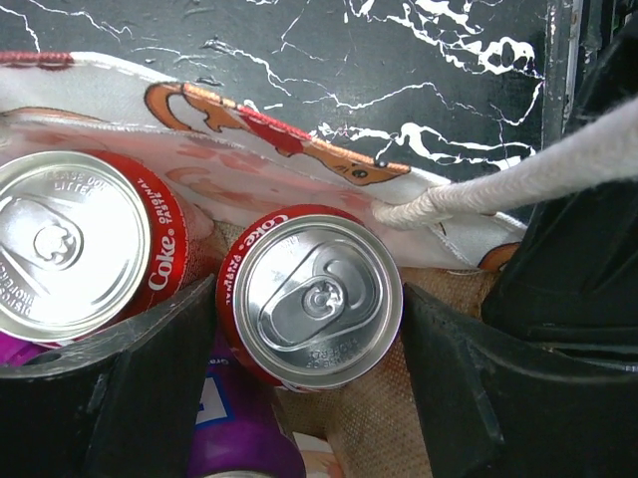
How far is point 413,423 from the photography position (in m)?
0.140

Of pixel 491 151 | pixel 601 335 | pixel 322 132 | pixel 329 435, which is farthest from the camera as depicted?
pixel 491 151

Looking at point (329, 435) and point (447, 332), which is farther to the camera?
point (329, 435)

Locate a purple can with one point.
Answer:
(234, 438)

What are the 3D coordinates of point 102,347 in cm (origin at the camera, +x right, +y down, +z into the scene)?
(-4.5, 2.3, 8.3)

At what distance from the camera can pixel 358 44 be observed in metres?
0.246

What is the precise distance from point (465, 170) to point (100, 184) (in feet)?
0.744

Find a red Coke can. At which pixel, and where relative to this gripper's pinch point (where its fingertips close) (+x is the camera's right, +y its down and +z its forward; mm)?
[320, 299], offset (4, -2, -32)

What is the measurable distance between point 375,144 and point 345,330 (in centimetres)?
16.1

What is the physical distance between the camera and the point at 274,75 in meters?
0.236

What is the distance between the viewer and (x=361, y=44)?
24.6cm

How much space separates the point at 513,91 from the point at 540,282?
0.223 m

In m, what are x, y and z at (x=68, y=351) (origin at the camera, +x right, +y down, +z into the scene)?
(-0.051, 0.023, 0.081)

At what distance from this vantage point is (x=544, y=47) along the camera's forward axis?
0.898ft

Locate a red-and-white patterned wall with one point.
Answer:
(200,129)

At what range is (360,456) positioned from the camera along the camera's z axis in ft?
0.578

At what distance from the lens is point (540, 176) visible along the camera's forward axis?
61mm

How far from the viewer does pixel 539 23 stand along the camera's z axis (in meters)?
0.272

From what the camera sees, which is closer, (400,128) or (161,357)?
(161,357)

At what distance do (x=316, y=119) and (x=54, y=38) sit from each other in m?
0.151

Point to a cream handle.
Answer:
[518, 180]
